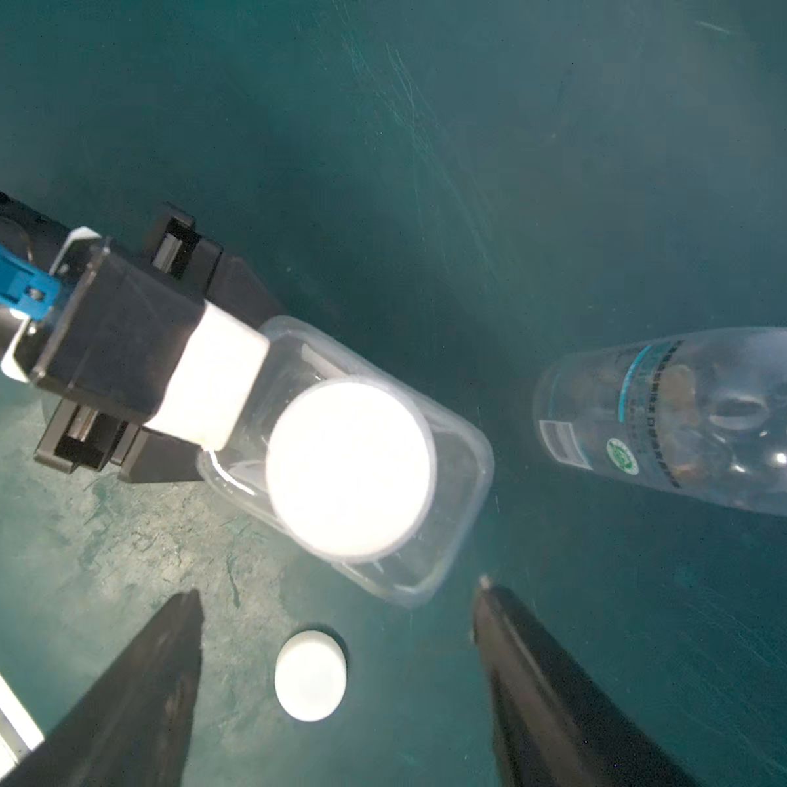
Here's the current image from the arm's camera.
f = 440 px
As far as I can tell, the white cap seen at column 311, row 673 is 24.3 cm from the camera.
Judging by the wrist camera, the tool tip reaches alignment with the white cap seen at column 311, row 673 by moving down.
Taken left-right from the claw, the white cap seen at column 311, row 673 is located 1.2 cm to the left.
